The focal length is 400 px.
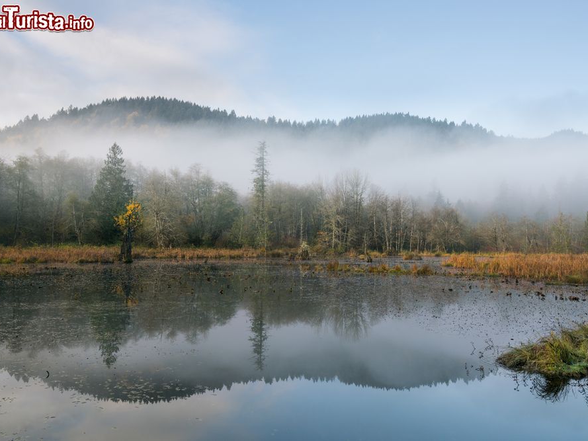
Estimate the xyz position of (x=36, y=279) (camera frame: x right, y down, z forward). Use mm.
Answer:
(-15199, 3471, 23310)

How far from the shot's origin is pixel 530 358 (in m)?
9.52

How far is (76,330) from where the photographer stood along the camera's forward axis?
11748 mm

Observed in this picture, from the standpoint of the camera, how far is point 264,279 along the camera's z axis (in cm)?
2646

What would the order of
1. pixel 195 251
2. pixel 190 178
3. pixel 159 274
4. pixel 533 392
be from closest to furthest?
1. pixel 533 392
2. pixel 159 274
3. pixel 195 251
4. pixel 190 178

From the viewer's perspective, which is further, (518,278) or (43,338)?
(518,278)

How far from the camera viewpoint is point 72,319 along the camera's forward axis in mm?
13104

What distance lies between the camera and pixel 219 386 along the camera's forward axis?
7.92 meters

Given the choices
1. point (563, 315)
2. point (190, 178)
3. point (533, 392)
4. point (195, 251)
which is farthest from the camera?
point (190, 178)

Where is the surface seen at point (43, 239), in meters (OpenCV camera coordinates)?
(-37.61, 2.89, 59.53)

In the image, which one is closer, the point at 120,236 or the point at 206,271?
the point at 206,271

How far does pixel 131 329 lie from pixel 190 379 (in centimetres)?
481

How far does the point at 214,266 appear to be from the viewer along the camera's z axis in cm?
3735

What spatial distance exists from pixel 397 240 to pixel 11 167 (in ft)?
221

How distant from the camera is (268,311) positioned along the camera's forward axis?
1559 cm

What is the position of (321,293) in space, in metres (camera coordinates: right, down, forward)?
(1.37, 3.71, 20.17)

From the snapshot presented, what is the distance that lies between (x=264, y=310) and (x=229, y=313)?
58.3 inches

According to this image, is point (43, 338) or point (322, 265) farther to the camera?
point (322, 265)

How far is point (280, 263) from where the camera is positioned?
42578mm

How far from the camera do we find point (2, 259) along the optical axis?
33.2m

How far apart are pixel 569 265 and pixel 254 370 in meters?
26.5

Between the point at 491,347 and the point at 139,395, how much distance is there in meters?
9.04

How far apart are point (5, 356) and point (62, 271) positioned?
21.8 m
